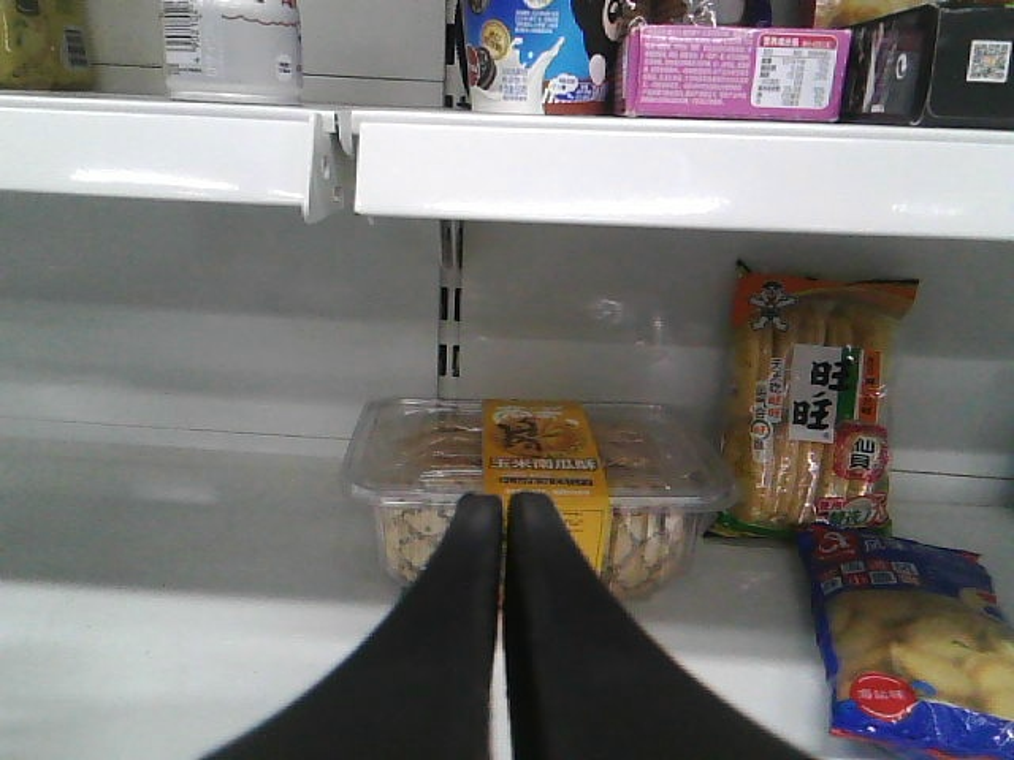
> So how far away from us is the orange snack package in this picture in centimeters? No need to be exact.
Approx. 57 cm
